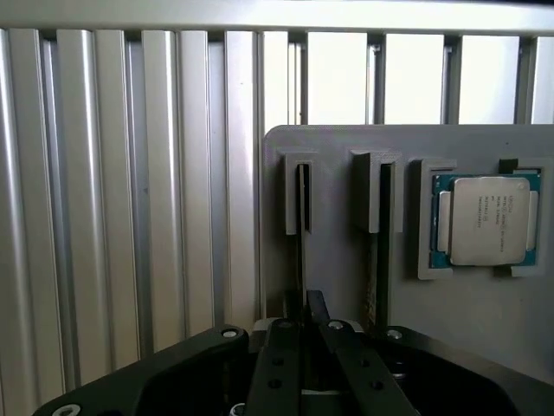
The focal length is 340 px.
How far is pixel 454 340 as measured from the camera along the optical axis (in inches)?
7.01

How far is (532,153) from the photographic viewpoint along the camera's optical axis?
17.2cm

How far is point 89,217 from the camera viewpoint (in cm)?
17.3

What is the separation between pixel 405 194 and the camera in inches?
6.62

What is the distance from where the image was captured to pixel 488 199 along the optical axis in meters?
0.157

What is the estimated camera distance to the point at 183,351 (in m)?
0.095

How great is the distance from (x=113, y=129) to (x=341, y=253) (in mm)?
130

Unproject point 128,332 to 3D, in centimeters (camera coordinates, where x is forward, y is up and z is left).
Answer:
(18.0, -6.4, 7.8)

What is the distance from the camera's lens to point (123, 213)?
174 millimetres

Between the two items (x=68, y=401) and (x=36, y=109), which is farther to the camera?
(x=36, y=109)

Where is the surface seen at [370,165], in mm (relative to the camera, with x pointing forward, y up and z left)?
(146, 20, -40)

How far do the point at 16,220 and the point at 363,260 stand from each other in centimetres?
17.8

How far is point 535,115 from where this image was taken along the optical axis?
0.179 meters

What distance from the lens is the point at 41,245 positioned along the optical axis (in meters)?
0.174

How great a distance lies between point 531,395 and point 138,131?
0.179 m

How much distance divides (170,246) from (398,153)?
12.4 cm

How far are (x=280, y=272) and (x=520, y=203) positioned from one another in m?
0.119

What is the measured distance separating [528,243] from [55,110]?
9.53 inches

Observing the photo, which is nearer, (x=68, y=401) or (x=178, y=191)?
(x=68, y=401)

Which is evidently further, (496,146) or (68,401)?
(496,146)

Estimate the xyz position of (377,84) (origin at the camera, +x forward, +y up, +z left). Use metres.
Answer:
(0.175, 0.066, -0.052)
